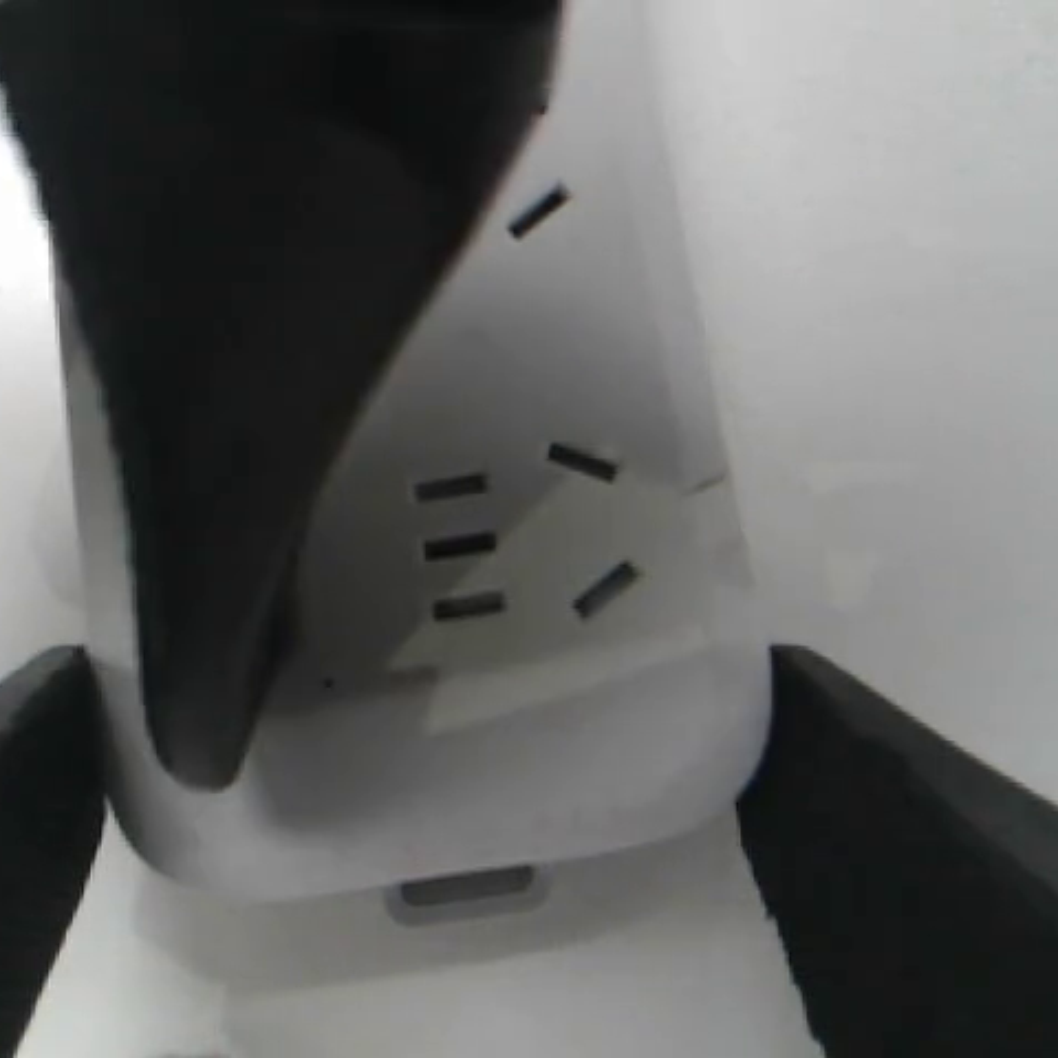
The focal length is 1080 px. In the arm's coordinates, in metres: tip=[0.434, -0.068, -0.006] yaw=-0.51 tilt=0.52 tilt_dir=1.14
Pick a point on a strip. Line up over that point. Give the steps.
Strip: pixel (607, 589)
Where the gripper would land: (436, 769)
Offset right in the picture ≈ 0.018 m
Offset up in the picture ≈ 0.019 m
Picture right, in the arm's axes = (cos(yaw), sin(yaw)) = (cos(-0.51), sin(-0.51)) = (0.873, -0.488)
Picture up, in the arm's axes = (-sin(yaw), cos(yaw)) = (0.488, 0.873)
Move = offset right · picture right + offset up · picture up = 0.018 · (0.873, -0.488) + 0.019 · (0.488, 0.873) = (0.025, 0.008) m
Goal = tip + move = (0.434, -0.068) + (0.025, 0.008) = (0.459, -0.060) m
Length of the move = √(0.025² + 0.008²) = 0.026 m
Already lined up (within 0.02 m)? 0.026 ≥ 0.02, so no
